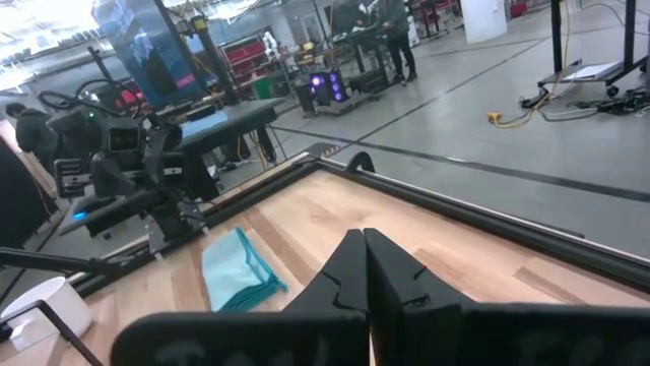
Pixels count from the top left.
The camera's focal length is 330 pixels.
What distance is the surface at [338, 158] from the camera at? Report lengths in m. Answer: 3.444 m
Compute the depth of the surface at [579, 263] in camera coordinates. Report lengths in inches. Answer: 13.5 in
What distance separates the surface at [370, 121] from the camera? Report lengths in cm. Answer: 411.0 cm
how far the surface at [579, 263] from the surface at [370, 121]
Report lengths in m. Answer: 3.877 m
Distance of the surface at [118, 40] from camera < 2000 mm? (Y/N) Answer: Y
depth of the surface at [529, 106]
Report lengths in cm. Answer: 292.9 cm
